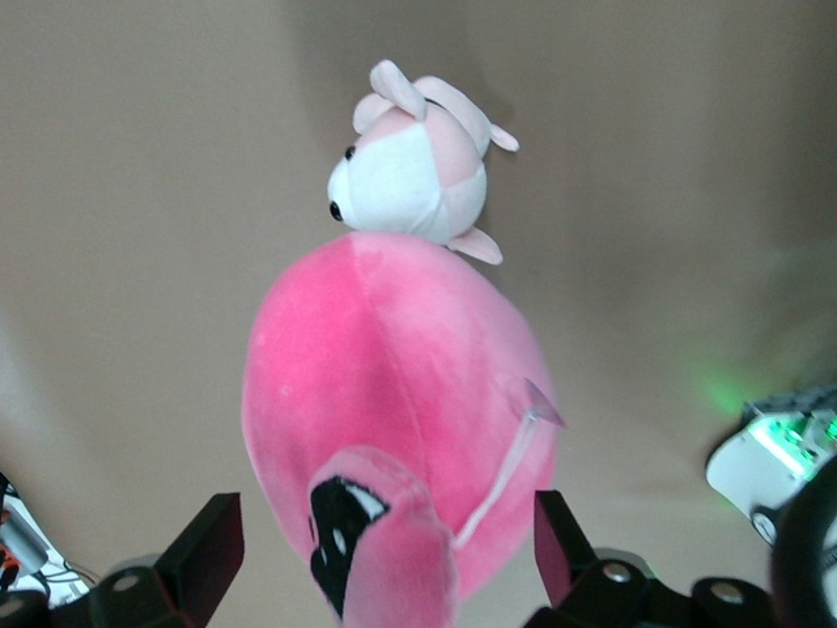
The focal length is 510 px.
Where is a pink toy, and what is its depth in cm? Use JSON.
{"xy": [399, 437], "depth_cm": 17.7}
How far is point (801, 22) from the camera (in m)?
0.47
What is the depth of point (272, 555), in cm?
72.6
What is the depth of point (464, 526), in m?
0.17
